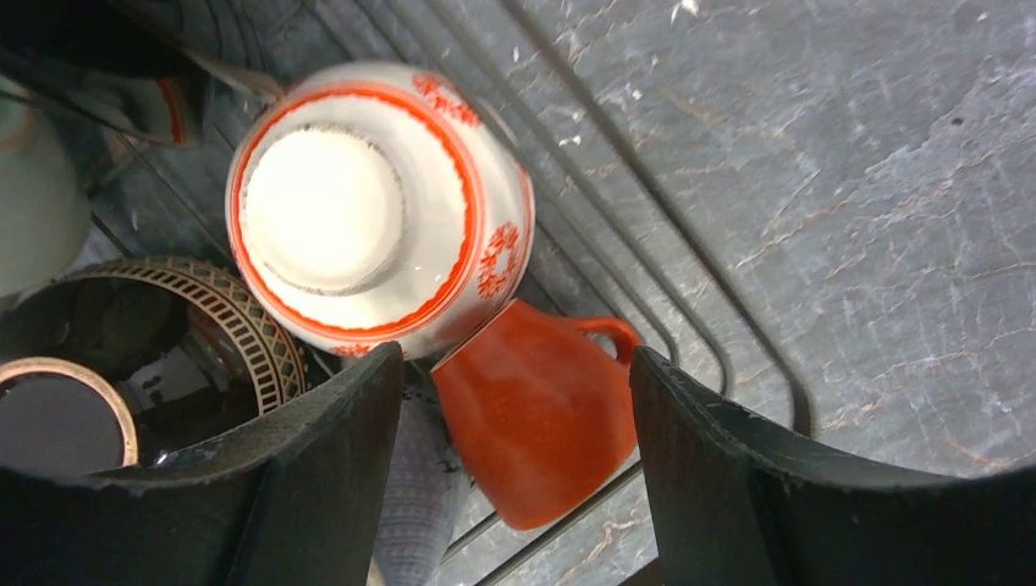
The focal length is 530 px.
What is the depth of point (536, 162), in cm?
22.7
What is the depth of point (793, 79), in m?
0.222
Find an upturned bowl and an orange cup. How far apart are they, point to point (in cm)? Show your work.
Upturned bowl: at (367, 206), depth ≈ 14.6 cm
Orange cup: at (538, 403), depth ≈ 15.5 cm
Offset in the image plane ≈ 7.4 cm
Depth offset = 15.5 - 14.6 = 0.9 cm
Total distance = √(offset in the image plane² + depth offset²) = √(7.4² + 0.9²) = 7.5 cm
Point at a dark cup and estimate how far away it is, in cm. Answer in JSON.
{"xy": [55, 421], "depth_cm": 15.5}
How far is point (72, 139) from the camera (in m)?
0.226
